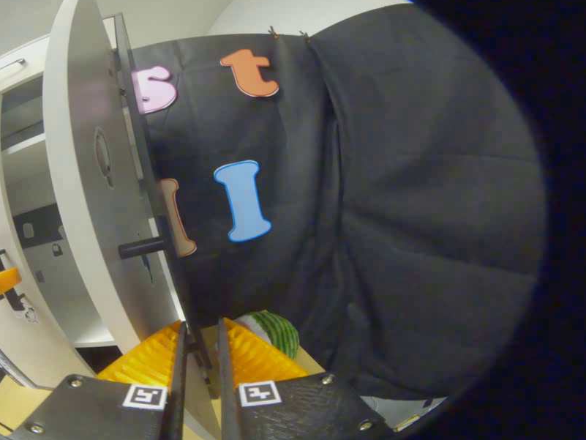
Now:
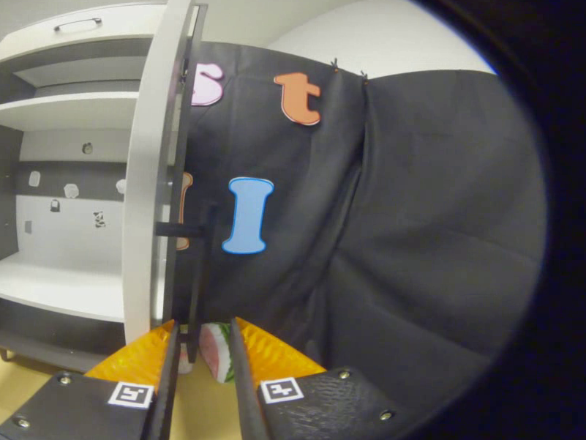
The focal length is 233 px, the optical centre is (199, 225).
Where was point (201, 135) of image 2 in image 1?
[170, 138]
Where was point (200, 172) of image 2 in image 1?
[183, 173]
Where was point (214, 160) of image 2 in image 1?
[191, 158]
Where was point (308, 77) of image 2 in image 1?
[252, 51]
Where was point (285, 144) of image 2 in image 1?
[255, 120]
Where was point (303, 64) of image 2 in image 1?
[243, 40]
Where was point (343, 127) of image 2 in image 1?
[304, 87]
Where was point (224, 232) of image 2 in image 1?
[223, 224]
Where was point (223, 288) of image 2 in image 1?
[247, 275]
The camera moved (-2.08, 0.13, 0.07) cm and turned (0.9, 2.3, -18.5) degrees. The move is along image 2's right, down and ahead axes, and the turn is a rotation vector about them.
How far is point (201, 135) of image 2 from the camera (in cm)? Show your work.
In image 1: (170, 138)
Lens distortion: too large to triangulate
Depth ≈ 66.6 cm
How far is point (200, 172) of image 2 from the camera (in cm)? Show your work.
In image 1: (183, 173)
Lens distortion: too large to triangulate
Depth ≈ 68.0 cm
